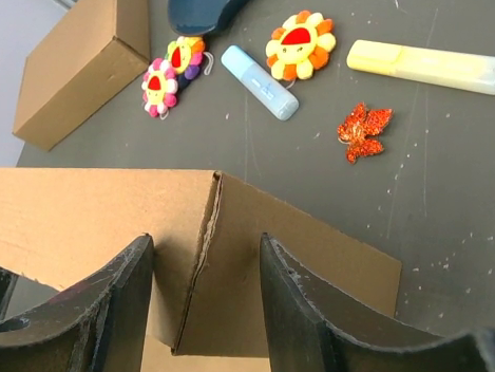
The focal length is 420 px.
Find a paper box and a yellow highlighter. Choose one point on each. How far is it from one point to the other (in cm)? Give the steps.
Paper box: pixel (51, 226), depth ≈ 20.3 cm
Yellow highlighter: pixel (475, 73), depth ≈ 26.1 cm
Gap across the image ≈ 26.3 cm
Depth gap = 26.1 - 20.3 = 5.8 cm
Straight-line distance = sqrt(gap across the image^2 + depth gap^2) = sqrt(26.3^2 + 5.8^2) = 26.9 cm
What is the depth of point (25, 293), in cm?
58.2
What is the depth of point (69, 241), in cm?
18.8
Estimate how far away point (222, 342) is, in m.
0.141
